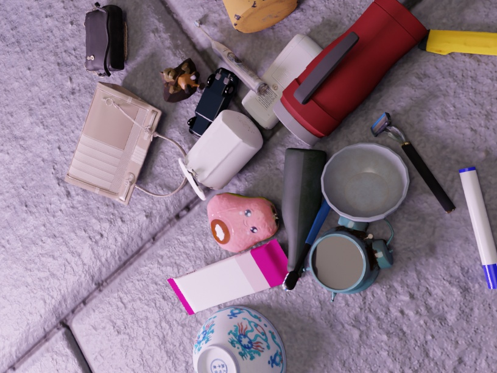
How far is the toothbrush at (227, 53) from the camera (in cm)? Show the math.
Opposite edges: (194, 24), (267, 91)
Real span across the line of sight ~ 14.6 cm
Apparent span = sqrt((267 - 194)**2 + (91 - 24)**2) = 99 px
Focal length ~ 560 px
Distance = focal length * real span / apparent span = 560 * 14.6 / 99 = 82.6 cm
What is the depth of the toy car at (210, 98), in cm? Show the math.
Opposite edges: (229, 70), (197, 137)
Real span across the line of sight ~ 11.2 cm
Apparent span = sqrt((229 - 197)**2 + (137 - 70)**2) = 74 px
Distance = focal length * real span / apparent span = 560 * 11.2 / 74 = 84.8 cm
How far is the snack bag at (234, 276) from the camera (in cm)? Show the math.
Opposite edges: (179, 299), (287, 258)
Real span across the line of sight ~ 16.9 cm
Apparent span = sqrt((287 - 179)**2 + (299 - 258)**2) = 116 px
Distance = focal length * real span / apparent span = 560 * 16.9 / 116 = 81.6 cm
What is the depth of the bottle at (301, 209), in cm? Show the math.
Opposite edges: (301, 148), (292, 270)
Real span across the line of sight ~ 16.5 cm
Apparent span = sqrt((301 - 292)**2 + (270 - 148)**2) = 122 px
Distance = focal length * real span / apparent span = 560 * 16.5 / 122 = 75.7 cm
